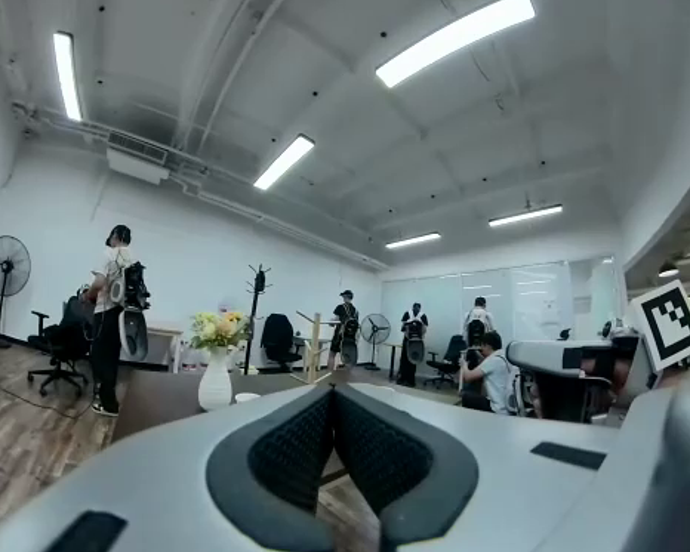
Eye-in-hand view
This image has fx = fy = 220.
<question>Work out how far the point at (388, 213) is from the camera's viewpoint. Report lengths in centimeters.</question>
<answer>516.3</answer>
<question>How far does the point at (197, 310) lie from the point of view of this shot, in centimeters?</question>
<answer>301.4</answer>
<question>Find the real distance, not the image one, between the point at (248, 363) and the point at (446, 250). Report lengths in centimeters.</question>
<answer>475.9</answer>
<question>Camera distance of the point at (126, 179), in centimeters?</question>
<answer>237.6</answer>
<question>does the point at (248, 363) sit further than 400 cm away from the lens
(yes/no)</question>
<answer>No</answer>
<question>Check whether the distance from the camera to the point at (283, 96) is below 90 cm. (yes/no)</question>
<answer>No</answer>
